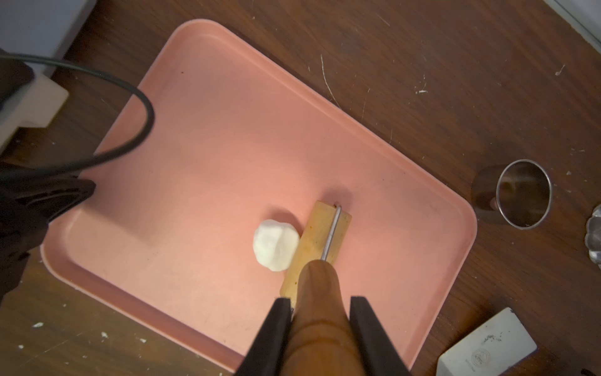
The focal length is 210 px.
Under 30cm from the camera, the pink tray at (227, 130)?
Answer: yes
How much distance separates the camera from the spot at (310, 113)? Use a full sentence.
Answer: The depth of the spot at (310, 113) is 23.5cm.
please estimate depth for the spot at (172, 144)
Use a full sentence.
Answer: Along the camera's viewing axis, the spot at (172, 144) is 21.6cm out.
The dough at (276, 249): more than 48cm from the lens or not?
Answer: no
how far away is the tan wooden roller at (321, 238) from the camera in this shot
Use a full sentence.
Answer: Seen from the camera, the tan wooden roller at (321, 238) lies at a depth of 20.1cm.
